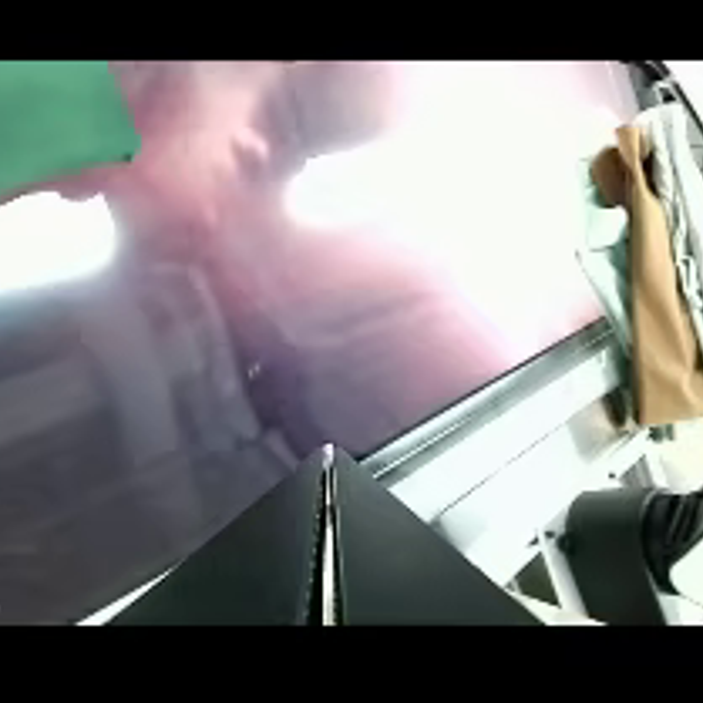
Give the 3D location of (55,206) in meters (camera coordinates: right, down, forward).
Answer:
(-0.172, -0.084, 0.465)

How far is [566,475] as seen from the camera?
2.510 feet

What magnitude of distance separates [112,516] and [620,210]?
2.040ft

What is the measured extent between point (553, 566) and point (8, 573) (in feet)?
1.506

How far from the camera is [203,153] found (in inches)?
21.58

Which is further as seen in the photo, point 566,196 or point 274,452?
point 566,196

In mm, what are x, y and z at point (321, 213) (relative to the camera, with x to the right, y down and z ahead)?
(-23, -105, 617)

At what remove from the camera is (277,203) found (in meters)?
0.588

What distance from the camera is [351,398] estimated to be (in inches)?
23.92

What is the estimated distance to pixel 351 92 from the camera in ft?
2.194

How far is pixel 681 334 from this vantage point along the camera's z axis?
0.865 metres

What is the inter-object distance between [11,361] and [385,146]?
0.377 metres

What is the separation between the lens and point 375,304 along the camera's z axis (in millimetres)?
643

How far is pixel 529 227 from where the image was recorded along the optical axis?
32.41 inches

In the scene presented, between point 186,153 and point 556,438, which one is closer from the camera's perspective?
point 186,153

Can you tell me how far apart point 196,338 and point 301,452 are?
11.2 centimetres

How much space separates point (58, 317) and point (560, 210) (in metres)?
0.583

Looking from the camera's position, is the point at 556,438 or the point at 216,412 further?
the point at 556,438

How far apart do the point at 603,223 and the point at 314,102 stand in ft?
1.202

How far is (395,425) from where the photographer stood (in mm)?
639

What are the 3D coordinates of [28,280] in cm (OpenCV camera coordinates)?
(-18.0, -3.9, 44.5)
